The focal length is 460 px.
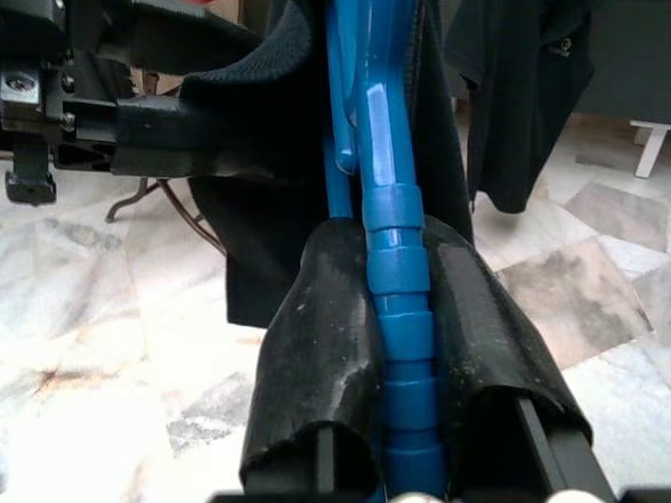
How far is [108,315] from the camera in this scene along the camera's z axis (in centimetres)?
114.8

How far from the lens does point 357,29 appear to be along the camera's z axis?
0.075 m

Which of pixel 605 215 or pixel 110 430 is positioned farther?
pixel 605 215

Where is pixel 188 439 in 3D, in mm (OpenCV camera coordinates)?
(-277, 355, 873)

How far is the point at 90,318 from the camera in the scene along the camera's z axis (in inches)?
45.11

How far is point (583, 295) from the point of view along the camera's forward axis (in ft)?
3.495

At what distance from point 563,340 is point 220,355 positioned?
2.427 feet

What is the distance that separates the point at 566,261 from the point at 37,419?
4.083 ft

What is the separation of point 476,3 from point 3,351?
50.54 inches

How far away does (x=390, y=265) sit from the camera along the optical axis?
67 mm

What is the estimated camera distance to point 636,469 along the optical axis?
0.772 meters

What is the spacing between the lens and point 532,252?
1196mm

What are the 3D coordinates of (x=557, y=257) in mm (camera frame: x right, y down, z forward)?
(568, 15, 1175)

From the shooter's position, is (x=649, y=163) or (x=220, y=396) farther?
(x=649, y=163)

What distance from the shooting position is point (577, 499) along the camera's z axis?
0.060 meters

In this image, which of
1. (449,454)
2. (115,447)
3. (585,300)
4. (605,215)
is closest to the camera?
(449,454)

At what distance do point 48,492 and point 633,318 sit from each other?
120.8cm

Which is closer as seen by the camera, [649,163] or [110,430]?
[110,430]

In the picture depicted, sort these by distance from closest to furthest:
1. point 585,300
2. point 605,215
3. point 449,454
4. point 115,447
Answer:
point 449,454
point 115,447
point 585,300
point 605,215

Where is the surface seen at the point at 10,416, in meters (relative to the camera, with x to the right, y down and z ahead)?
(-0.660, 0.336, 0.943)

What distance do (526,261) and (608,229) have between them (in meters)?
0.276

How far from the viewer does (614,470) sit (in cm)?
77.3
